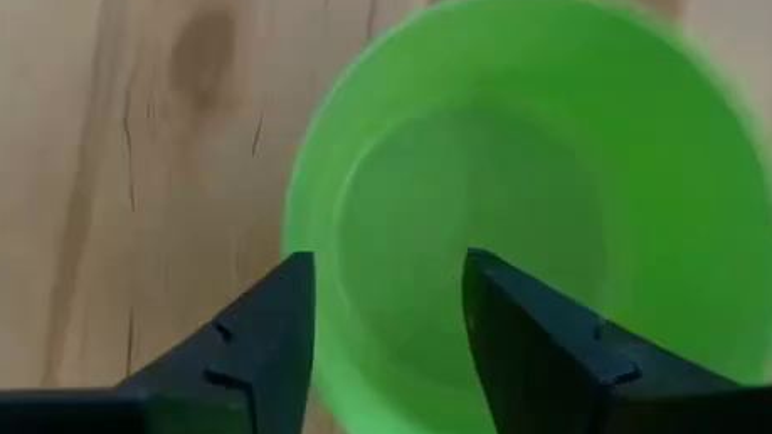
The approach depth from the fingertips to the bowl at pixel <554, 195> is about 2.2 in.
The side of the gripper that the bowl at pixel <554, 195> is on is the right.
